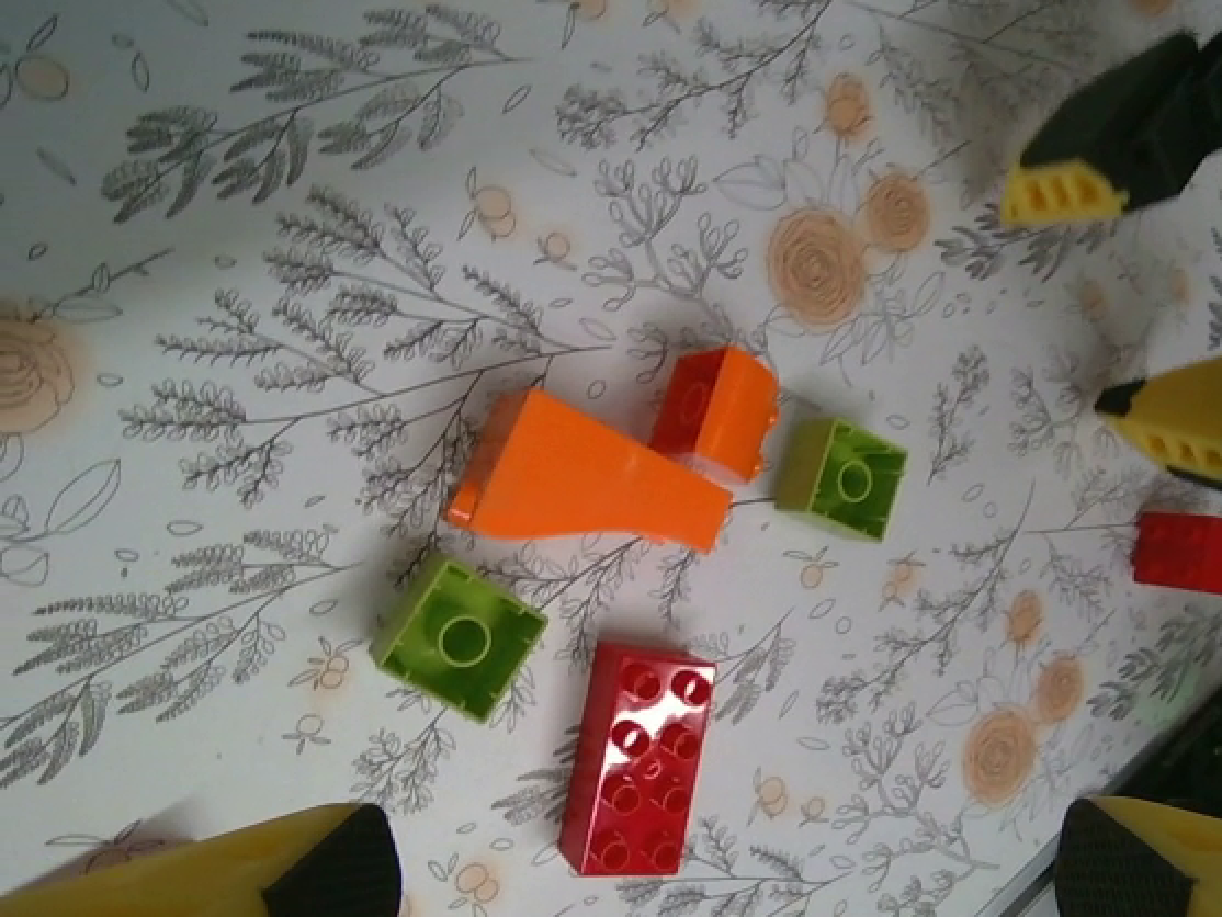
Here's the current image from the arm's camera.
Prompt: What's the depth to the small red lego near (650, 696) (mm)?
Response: Maybe 241 mm.

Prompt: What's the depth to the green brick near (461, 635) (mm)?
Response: Maybe 218 mm.

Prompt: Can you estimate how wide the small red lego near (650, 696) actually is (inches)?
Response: My estimate is 1.4 in.

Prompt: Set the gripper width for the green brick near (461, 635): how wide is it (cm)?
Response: Best guess: 3.3 cm.

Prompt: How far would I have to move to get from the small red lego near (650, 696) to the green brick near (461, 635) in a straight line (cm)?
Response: The distance is about 5.6 cm.

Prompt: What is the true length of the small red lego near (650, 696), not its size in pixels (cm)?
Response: Somewhere around 6.3 cm.

